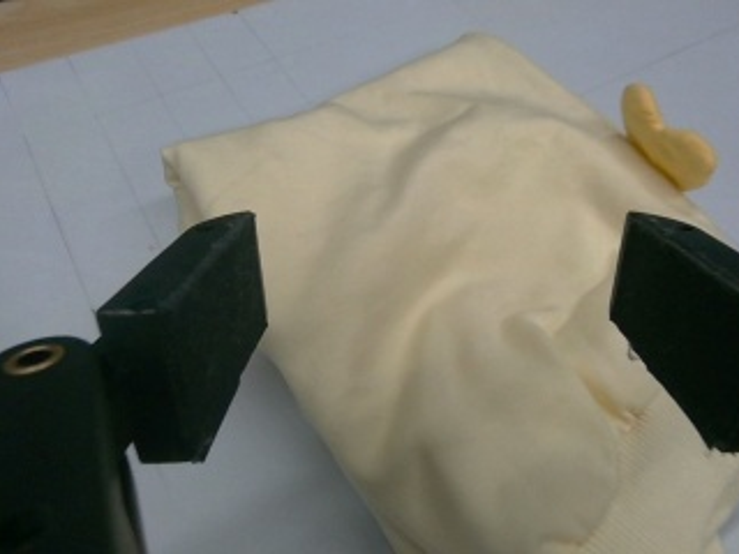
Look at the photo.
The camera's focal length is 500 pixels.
**Question:** For this image, determine the depth of point x=536, y=365. (in centimeters) No need to be exact.
**Answer:** 13

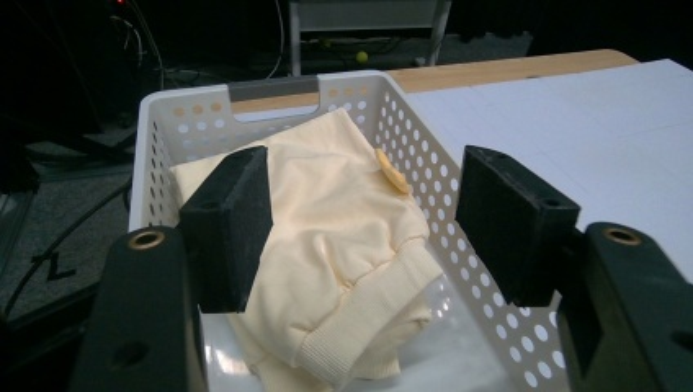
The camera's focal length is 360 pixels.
**Question:** For this image, determine the depth of point x=572, y=244. (in centimeters) No need to be exact.
**Answer:** 8

